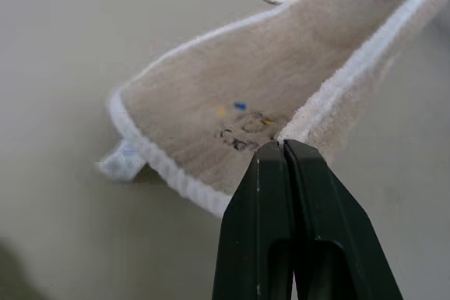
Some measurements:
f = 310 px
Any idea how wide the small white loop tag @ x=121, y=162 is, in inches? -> Roughly 1 in.
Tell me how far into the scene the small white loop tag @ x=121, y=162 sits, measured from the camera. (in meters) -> I'd estimate 0.21 m.
